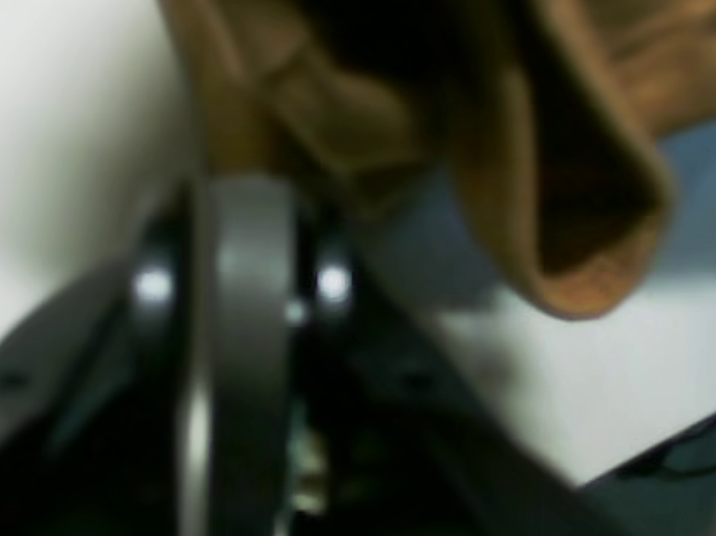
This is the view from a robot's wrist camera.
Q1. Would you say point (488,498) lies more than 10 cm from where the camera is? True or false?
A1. False

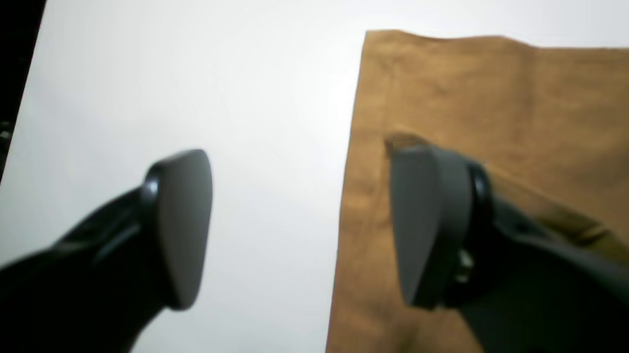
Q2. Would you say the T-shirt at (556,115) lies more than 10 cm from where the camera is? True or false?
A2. True

